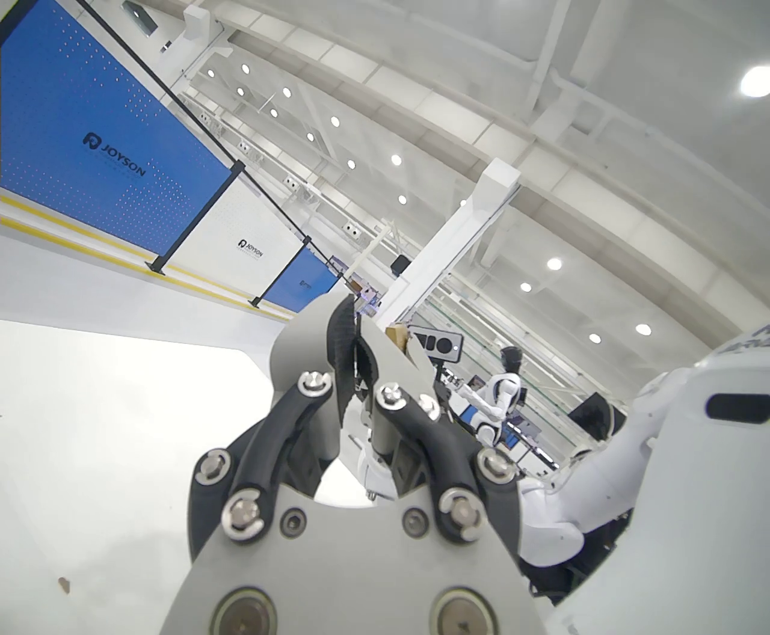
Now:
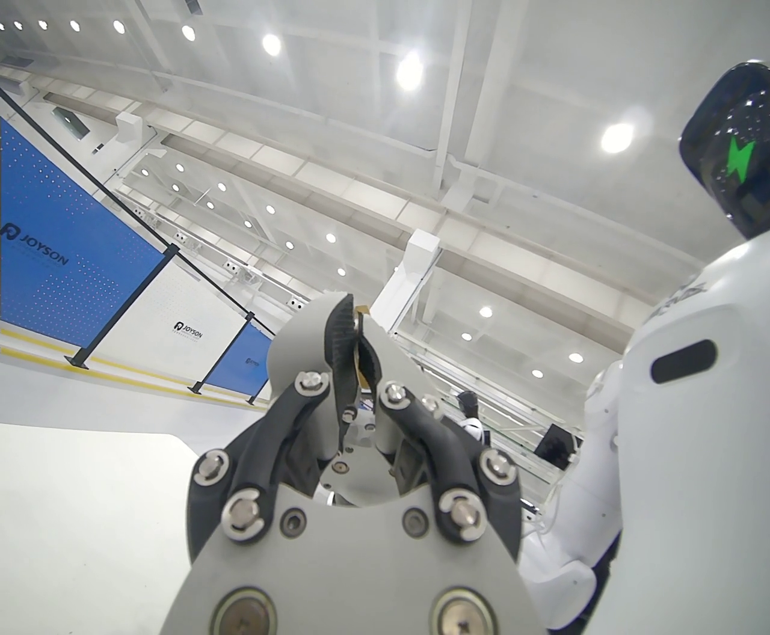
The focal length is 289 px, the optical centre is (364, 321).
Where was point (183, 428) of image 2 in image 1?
[244, 336]
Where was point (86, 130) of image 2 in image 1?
[155, 25]
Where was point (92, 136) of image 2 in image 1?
[161, 32]
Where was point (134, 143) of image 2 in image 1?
[201, 40]
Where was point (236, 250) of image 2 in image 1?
[297, 165]
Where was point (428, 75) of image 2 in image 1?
out of view
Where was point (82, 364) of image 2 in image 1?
[159, 270]
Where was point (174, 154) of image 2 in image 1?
[240, 53]
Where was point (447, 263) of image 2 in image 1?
[522, 203]
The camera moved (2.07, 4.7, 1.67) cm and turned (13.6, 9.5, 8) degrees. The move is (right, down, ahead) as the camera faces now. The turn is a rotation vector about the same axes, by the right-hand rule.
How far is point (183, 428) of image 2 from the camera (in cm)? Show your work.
In image 1: (244, 336)
Lens distortion: small
With the camera's turn undone = (244, 336) rotated by (-13.6, -9.5, -8) degrees = (184, 435)
Disparity in y = 435 − 428 = 7 px, too small to triangulate
Estimated depth ≈ 225.0 cm
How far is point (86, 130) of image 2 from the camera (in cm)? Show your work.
In image 1: (155, 25)
Lens distortion: too large to triangulate
Estimated depth ≈ 827.3 cm
